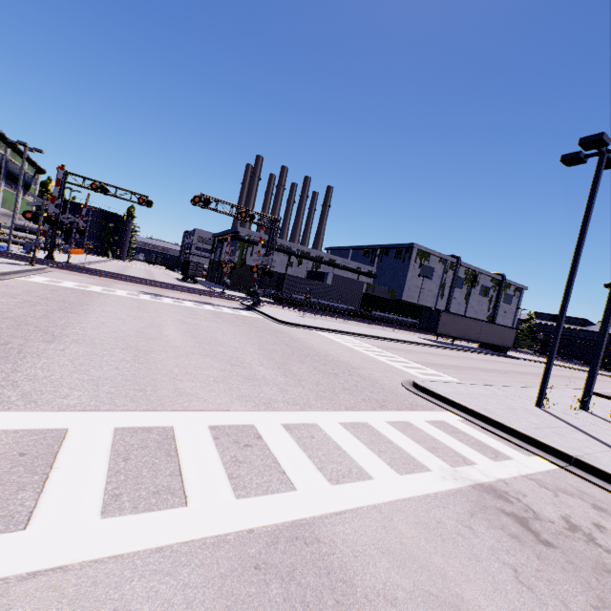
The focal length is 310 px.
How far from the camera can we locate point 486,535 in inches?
160

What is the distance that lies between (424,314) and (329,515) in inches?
1403

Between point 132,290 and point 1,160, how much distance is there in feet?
142

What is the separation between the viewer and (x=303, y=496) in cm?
402

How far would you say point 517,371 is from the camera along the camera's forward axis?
25000mm

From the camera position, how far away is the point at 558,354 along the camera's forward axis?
5856cm

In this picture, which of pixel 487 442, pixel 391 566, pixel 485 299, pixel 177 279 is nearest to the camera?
pixel 391 566

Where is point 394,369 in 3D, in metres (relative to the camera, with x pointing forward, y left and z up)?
(14.20, -4.15, -2.99)

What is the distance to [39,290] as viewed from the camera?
47.3 ft

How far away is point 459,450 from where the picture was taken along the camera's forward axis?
6664 mm

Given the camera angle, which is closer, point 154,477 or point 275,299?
point 154,477

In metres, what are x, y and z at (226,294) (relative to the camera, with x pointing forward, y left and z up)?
(36.94, 9.52, 1.33)

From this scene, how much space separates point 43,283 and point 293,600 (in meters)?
20.6

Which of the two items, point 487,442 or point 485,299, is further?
point 485,299

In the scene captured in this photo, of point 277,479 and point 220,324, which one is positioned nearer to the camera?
point 277,479

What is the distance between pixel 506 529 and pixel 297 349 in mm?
10146

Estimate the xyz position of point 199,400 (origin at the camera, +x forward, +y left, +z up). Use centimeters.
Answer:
(627, 218, -195)

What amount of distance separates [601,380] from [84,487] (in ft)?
163

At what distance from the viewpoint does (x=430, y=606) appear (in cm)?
288

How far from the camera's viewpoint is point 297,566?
118 inches

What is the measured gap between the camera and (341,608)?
2.68m

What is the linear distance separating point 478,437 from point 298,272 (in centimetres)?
5188

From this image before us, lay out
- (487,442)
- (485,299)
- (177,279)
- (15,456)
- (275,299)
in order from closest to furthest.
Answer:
(15,456), (487,442), (275,299), (177,279), (485,299)
